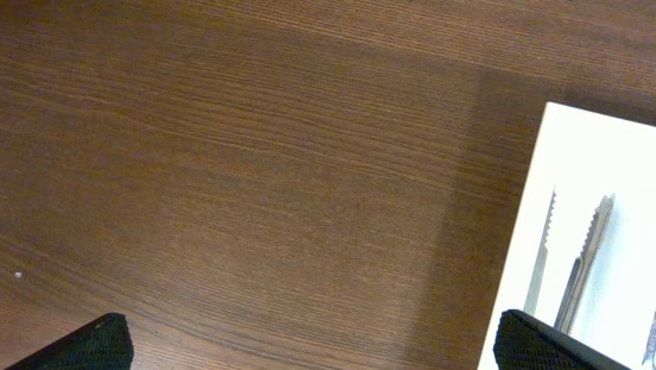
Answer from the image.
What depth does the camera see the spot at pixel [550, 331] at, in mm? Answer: 79 millimetres
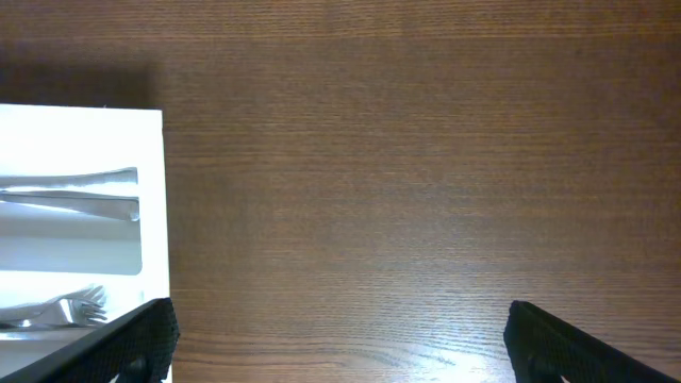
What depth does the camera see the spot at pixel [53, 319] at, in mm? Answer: 289 millimetres
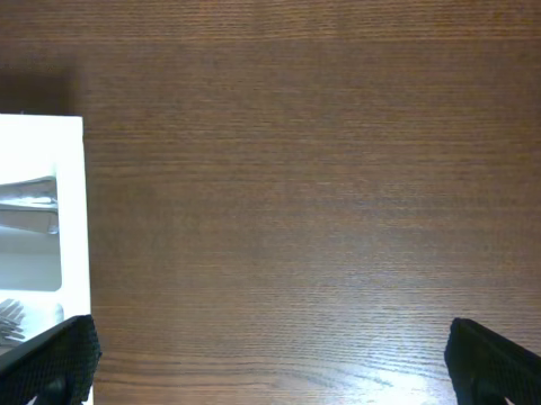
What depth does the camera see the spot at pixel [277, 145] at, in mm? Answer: 279 millimetres
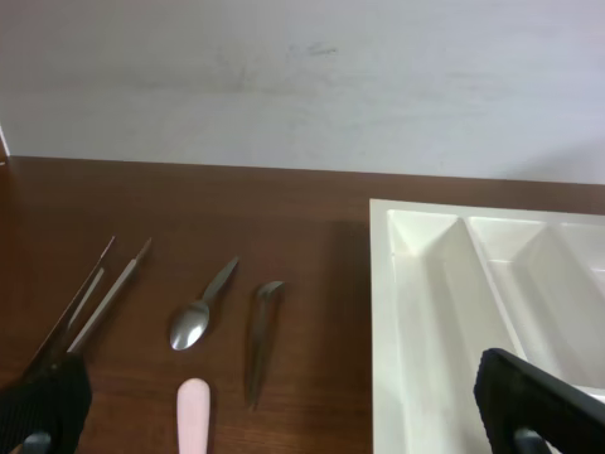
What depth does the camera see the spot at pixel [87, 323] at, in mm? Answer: 339 millimetres
